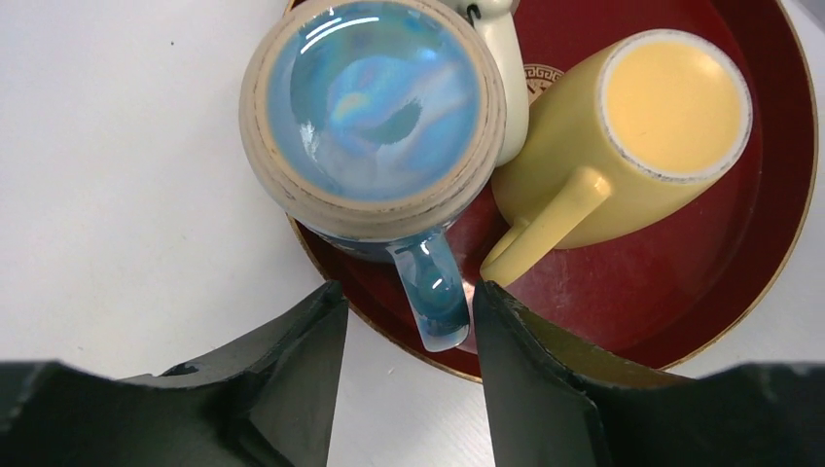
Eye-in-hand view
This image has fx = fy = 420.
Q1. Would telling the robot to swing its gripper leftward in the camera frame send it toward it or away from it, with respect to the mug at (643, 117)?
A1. away from it

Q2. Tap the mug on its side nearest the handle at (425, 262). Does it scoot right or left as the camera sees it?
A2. right

